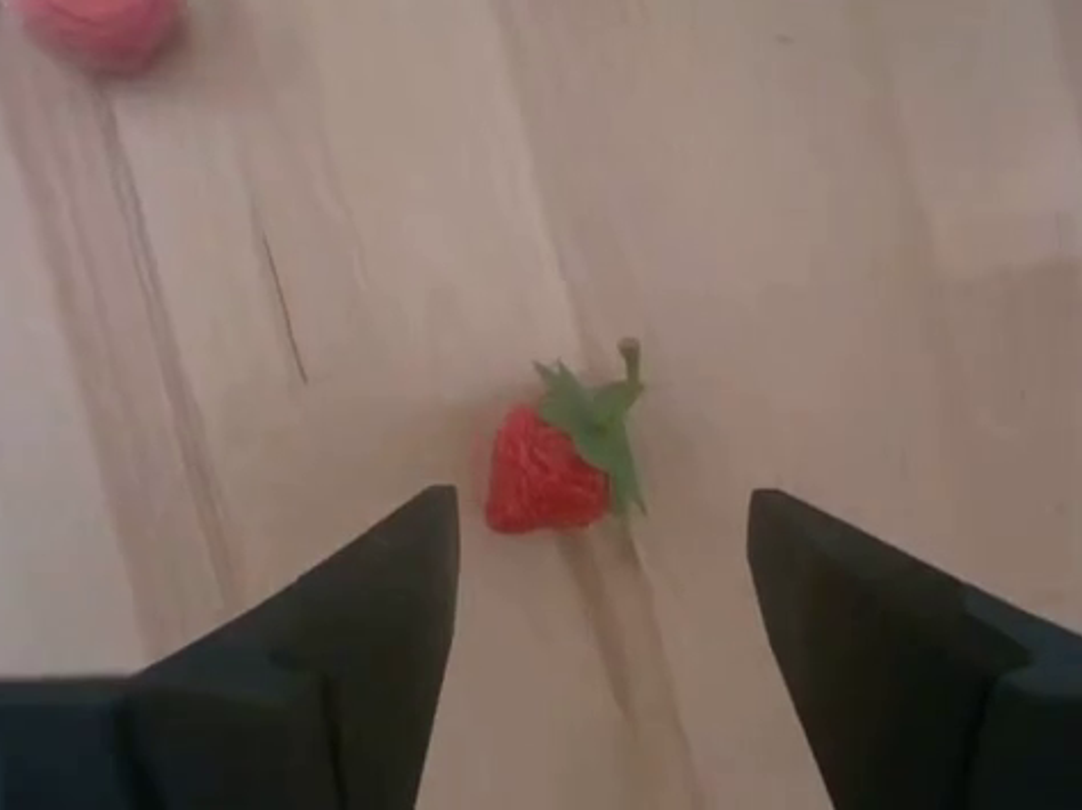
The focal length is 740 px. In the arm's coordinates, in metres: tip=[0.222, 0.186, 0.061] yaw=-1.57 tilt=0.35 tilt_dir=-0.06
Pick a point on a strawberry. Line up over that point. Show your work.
Strawberry: pixel (558, 464)
Spot straight below the gripper: (594, 478)
Error right in the picture: about -0.007 m
Error up in the picture: about 0.003 m
Picture right, in the arm's axes = (cos(yaw), sin(yaw)) = (cos(-1.57), sin(-1.57)) = (0.001, -1.000)
Picture up, in the arm's axes = (-sin(yaw), cos(yaw)) = (1.000, 0.001)
Move = error right * picture right + error up * picture up = -0.007 * (0.001, -1.000) + 0.003 * (1.000, 0.001) = (0.003, 0.007) m
New position = tip + move = (0.222, 0.186) + (0.003, 0.007) = (0.225, 0.193) m
Distance to move = sqrt(0.003^2 + 0.007^2) = 0.008 m
Lined up already (within 0.02 m)? 0.008 < 0.02, so yes
